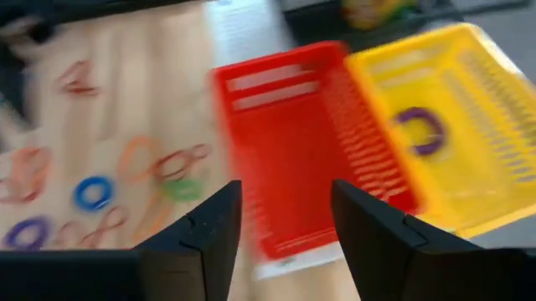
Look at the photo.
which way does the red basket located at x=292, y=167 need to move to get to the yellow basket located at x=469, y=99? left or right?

right

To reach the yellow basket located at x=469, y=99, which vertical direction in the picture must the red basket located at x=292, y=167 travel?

up

